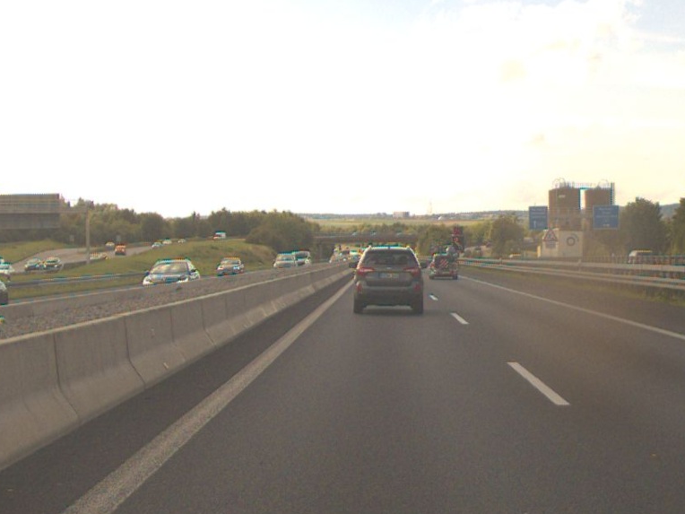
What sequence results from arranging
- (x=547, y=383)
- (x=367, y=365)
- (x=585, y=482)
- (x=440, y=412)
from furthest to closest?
(x=367, y=365)
(x=547, y=383)
(x=440, y=412)
(x=585, y=482)

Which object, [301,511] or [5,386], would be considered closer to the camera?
[301,511]

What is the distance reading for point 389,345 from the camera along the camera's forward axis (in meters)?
25.0

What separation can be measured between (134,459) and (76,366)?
274 cm

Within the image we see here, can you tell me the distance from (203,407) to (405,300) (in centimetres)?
2186

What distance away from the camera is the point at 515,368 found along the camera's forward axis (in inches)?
775

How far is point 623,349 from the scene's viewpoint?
23.6 meters

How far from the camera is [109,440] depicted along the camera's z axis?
39.7 feet

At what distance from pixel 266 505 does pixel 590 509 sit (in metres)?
2.00

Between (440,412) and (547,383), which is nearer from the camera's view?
(440,412)

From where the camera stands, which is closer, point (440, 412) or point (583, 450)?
point (583, 450)

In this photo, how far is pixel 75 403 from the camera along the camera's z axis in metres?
13.1

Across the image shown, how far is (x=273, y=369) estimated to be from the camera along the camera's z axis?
64.3ft

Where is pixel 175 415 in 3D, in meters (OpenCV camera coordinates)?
(-1.60, 1.45, 13.98)

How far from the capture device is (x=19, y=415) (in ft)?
37.2

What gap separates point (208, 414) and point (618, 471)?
4.94m

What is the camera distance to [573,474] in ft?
33.3

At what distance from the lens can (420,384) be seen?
1730 cm

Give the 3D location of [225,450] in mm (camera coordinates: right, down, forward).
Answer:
(-924, 1463, 11540)

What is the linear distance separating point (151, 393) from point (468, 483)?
7.04m

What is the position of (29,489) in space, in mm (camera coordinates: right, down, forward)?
(-2058, 1457, 9654)

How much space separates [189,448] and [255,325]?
1846 centimetres

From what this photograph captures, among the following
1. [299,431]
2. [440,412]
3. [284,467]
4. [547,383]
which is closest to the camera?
[284,467]
